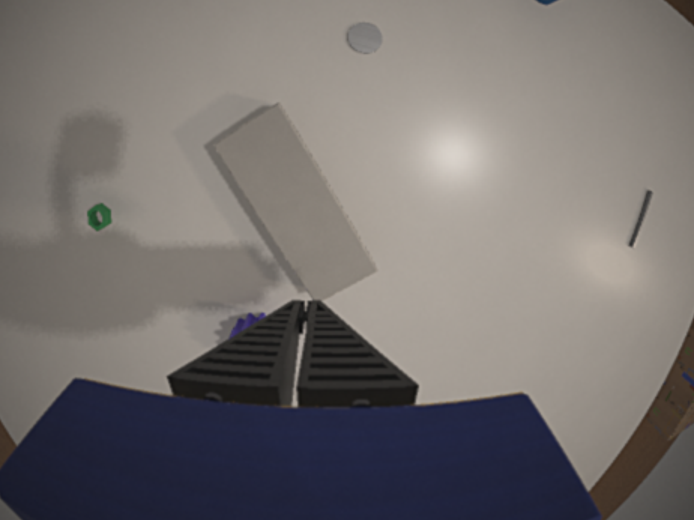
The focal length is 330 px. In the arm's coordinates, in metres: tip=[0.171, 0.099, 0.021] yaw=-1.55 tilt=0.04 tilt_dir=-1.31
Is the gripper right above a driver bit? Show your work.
Driver bit: at (640, 218)
Spot straight below the gripper: (309, 266)
Gap right in the image ≈ 0.289 m
Gap up in the image ≈ 0.033 m
Image right, in the arm's axes = (cos(yaw), sin(yaw)) = (cos(-1.55), sin(-1.55)) = (0.021, -1.000)
Image up, in the arm's axes = (-sin(yaw), cos(yaw)) = (1.000, 0.021)
Move = gap right · image right + gap up · image up = 0.289 · (0.021, -1.000) + 0.033 · (1.000, 0.021) = (0.039, -0.288) m
New position = tip + move = (0.171, 0.099) + (0.039, -0.288) = (0.210, -0.189) m
Distance to move = √(0.039² + (-0.288)²) = 0.291 m
Lined up (within 0.02 m)? 0.291 ≥ 0.02, so no
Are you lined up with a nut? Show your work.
Nut: at (95, 217)
Spot straight below the gripper: (309, 266)
Gap right in the image ≈ -0.151 m
Gap up in the image ≈ 0.028 m
Image right, in the arm's axes = (cos(yaw), sin(yaw)) = (cos(-1.55), sin(-1.55)) = (0.021, -1.000)
Image up, in the arm's axes = (-sin(yaw), cos(yaw)) = (1.000, 0.021)
Move = gap right · image right + gap up · image up = -0.151 · (0.021, -1.000) + 0.028 · (1.000, 0.021) = (0.025, 0.152) m
New position = tip + move = (0.171, 0.099) + (0.025, 0.152) = (0.196, 0.251) m
Distance to move = √(0.025² + 0.152²) = 0.154 m
Lined up (within 0.02 m)? 0.154 ≥ 0.02, so no
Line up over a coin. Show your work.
Coin: at (365, 38)
Spot straight below the gripper: (309, 266)
Gap right in the image ≈ 0.033 m
Gap up in the image ≈ 0.133 m
Image right, in the arm's axes = (cos(yaw), sin(yaw)) = (cos(-1.55), sin(-1.55)) = (0.021, -1.000)
Image up, in the arm's axes = (-sin(yaw), cos(yaw)) = (1.000, 0.021)
Move = gap right · image right + gap up · image up = 0.033 · (0.021, -1.000) + 0.133 · (1.000, 0.021) = (0.134, -0.030) m
New position = tip + move = (0.171, 0.099) + (0.134, -0.030) = (0.305, 0.069) m
Distance to move = √(0.134² + (-0.030)²) = 0.137 m
Lined up before moving (within 0.02 m)? 0.137 ≥ 0.02, so no
